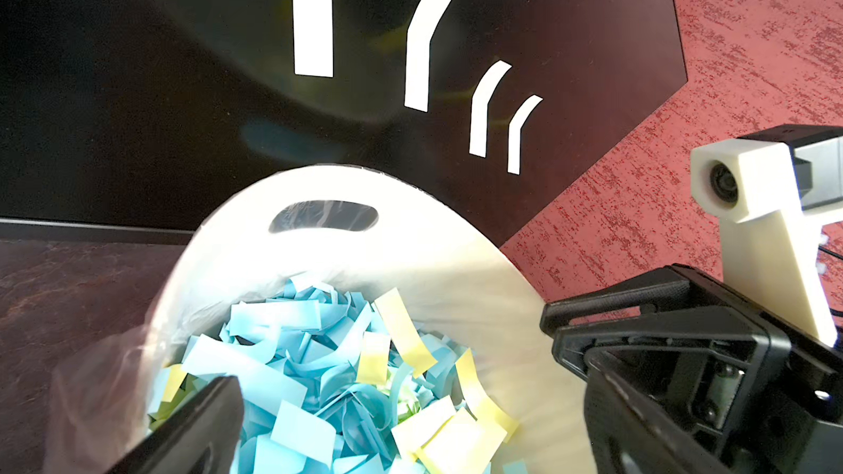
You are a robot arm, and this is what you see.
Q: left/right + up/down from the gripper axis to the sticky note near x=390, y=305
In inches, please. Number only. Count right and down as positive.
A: [-0.7, 4.4]
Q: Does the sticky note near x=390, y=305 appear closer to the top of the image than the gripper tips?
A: yes
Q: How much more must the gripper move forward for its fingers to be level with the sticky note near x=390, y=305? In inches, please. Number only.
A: 5.7
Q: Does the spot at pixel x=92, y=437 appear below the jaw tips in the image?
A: yes
